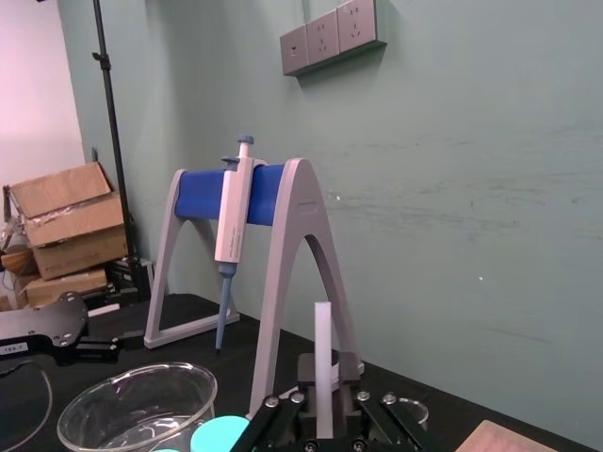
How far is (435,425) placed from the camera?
371 mm

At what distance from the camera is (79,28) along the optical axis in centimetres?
196.5

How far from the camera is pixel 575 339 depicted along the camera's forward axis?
21.57 inches

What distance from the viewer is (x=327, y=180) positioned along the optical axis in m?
0.853

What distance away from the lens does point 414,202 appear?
27.73 inches

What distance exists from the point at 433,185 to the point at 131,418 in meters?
0.582

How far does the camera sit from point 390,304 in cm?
78.4

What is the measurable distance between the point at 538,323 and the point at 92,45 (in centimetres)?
223.1

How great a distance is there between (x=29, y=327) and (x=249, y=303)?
83.8 cm

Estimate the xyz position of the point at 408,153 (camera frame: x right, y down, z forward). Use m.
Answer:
(0.194, -0.147, 0.696)

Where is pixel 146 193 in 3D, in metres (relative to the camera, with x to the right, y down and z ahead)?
(-0.704, -0.171, 1.641)

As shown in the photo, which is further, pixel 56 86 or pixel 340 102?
pixel 56 86

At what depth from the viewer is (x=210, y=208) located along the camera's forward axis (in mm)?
506

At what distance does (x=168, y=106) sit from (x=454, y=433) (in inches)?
53.60

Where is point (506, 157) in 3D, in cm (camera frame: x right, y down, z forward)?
(31.5, -11.7, 57.7)

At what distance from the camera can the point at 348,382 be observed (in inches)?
5.97

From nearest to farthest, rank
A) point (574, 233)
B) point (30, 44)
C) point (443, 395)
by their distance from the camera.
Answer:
point (443, 395) < point (574, 233) < point (30, 44)

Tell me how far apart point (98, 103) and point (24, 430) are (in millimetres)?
1961

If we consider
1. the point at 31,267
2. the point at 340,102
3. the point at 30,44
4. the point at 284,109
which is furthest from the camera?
the point at 30,44

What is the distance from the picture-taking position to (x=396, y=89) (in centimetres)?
69.3

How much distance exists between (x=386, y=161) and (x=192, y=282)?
1.041m

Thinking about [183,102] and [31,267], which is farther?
[31,267]

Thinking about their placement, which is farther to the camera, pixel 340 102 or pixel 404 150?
pixel 340 102
